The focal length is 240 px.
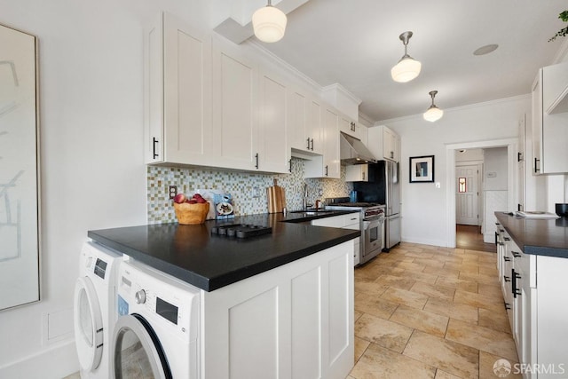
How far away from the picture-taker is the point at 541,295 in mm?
1058

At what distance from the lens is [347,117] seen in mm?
3809

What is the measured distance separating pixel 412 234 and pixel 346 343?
4.42 meters

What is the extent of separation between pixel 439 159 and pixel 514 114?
1.30m

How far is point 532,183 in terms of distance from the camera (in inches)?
132

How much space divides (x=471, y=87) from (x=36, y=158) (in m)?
5.16

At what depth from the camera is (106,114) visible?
163 cm

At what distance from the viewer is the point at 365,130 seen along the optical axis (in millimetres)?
4469

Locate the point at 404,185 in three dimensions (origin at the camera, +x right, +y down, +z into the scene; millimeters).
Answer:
(2635, -78, 5324)

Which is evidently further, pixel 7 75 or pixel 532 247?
pixel 7 75

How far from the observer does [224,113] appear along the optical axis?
1941mm

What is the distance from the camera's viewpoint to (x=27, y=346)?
1.36 metres

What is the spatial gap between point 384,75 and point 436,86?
1.01 metres

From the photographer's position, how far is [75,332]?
1.38 meters

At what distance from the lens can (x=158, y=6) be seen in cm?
187

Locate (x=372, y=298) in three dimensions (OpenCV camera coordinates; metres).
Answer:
(0.94, 1.16, 2.58)

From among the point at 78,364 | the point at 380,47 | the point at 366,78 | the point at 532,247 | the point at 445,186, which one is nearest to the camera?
the point at 532,247

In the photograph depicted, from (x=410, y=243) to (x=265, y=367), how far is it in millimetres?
5040

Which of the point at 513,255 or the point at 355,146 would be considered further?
the point at 355,146

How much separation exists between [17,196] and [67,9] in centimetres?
116

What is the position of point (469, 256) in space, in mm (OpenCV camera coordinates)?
(3114, 1135, 4090)

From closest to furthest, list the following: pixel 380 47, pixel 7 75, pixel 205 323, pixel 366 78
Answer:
pixel 205 323
pixel 7 75
pixel 380 47
pixel 366 78

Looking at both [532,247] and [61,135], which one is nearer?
[532,247]
